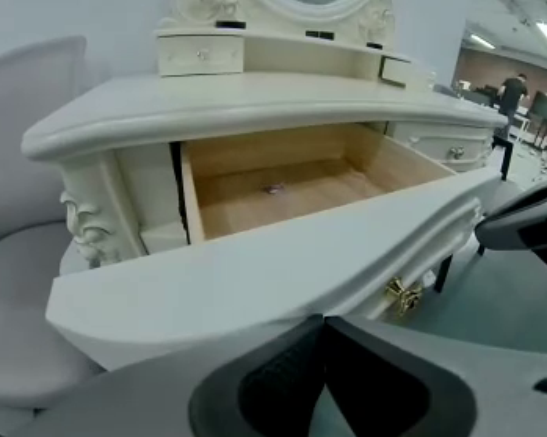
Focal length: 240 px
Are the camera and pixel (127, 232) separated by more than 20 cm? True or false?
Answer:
true
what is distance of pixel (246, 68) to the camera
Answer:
54.1 cm
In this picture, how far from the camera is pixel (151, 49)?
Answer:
46.7 cm
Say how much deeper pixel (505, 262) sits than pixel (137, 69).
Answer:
48.0 cm
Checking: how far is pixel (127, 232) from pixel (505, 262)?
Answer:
167.8 cm
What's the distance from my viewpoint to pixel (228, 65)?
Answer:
44.1 cm
